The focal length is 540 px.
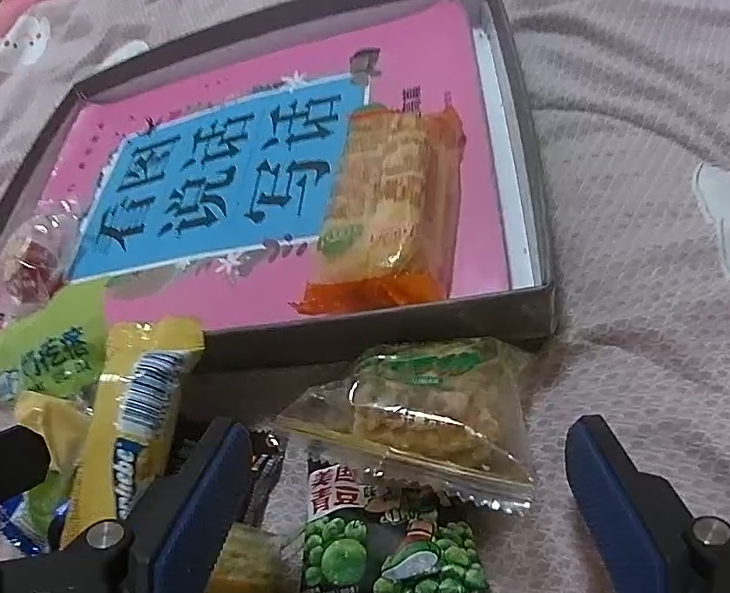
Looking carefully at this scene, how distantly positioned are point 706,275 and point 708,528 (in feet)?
0.36

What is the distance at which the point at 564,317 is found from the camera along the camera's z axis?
0.16 m

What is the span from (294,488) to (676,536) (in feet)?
0.41

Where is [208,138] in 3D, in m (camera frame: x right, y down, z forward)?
(-0.088, -0.087, 0.281)

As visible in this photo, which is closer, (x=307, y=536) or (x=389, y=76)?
(x=307, y=536)

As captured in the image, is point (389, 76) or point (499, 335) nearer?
point (499, 335)

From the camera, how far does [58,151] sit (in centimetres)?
32.5

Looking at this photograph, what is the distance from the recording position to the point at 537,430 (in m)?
0.15

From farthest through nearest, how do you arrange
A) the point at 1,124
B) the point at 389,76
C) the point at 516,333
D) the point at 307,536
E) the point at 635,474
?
the point at 1,124 → the point at 389,76 → the point at 516,333 → the point at 307,536 → the point at 635,474

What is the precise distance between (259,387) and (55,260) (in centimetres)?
14.7

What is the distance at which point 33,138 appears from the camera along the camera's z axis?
1.161 feet

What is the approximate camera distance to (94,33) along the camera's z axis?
1.420 ft

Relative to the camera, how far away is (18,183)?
0.29 metres

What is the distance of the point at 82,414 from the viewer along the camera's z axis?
0.17m

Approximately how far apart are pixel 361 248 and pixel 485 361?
6.2 cm

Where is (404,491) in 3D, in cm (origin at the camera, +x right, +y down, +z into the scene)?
(1.0, 5.2, 13.5)

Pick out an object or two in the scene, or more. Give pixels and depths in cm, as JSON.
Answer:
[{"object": "green-pea packet", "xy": [387, 555], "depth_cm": 12.1}]

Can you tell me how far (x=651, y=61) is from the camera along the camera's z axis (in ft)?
0.68
